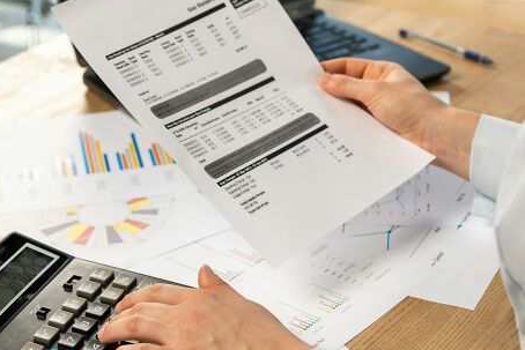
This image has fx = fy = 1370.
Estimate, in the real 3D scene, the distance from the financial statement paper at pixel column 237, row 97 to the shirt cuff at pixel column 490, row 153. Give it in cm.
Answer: about 24.7 centimetres
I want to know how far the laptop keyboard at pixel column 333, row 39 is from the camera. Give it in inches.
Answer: about 64.1 inches
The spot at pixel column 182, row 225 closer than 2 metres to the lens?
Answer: yes
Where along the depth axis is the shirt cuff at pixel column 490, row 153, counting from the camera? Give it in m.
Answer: about 1.313 metres
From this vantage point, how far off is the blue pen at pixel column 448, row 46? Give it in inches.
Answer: about 64.8 inches
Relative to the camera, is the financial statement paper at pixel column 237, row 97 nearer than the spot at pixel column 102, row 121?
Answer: yes
